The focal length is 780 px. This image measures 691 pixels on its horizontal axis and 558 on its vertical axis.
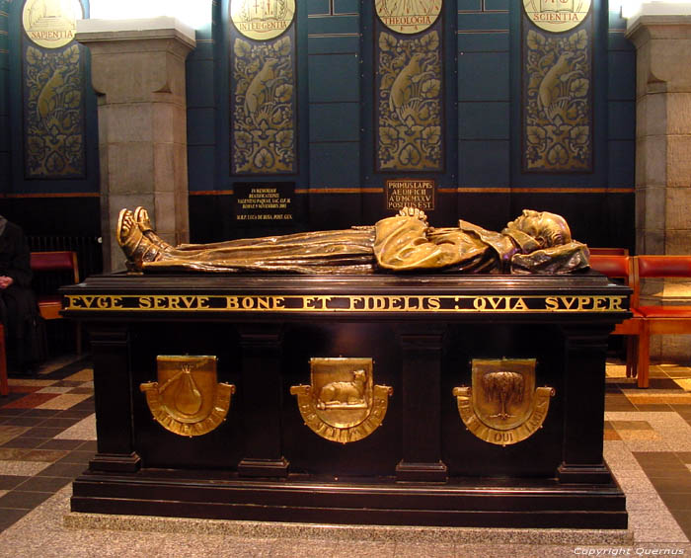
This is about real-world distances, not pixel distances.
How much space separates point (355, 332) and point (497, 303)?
1.83 ft

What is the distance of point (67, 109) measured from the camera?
7266 mm

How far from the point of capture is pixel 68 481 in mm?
3646

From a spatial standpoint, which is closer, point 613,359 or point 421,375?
point 421,375

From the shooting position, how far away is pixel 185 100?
6.92 meters

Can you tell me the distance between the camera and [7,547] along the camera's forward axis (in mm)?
2924

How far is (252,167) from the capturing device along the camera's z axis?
22.9 feet

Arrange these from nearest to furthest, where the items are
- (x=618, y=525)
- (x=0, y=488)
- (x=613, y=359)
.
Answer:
(x=618, y=525) < (x=0, y=488) < (x=613, y=359)

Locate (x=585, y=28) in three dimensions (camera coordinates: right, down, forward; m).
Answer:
(2.04, -2.13, 6.59)

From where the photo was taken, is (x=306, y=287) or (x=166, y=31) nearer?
(x=306, y=287)

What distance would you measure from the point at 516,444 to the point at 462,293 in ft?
2.14

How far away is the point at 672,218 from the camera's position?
6148 mm

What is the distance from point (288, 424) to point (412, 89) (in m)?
4.34

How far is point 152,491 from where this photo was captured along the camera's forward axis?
310 centimetres

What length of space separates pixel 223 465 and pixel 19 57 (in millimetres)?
5632

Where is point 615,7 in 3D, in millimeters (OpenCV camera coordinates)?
(2254, -2267, 6477)

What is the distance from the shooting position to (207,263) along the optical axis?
10.6 feet

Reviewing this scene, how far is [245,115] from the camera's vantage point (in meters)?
6.96

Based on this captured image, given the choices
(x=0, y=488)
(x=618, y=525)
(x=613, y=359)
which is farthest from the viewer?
(x=613, y=359)

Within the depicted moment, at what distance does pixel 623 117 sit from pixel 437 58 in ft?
5.42

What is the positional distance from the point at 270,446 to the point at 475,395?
2.73ft

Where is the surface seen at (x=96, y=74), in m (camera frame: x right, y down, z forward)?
(-2.11, -1.73, 6.58)

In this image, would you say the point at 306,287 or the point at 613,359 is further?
the point at 613,359
